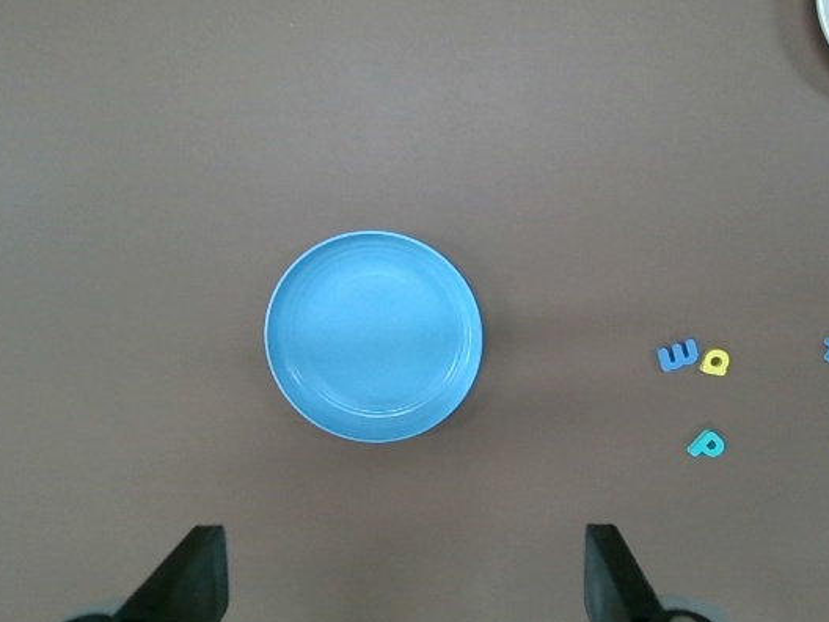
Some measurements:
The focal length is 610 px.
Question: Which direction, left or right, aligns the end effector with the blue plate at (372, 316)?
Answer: Left

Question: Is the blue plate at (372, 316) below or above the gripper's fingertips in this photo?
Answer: Above

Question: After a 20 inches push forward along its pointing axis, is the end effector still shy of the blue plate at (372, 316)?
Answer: No

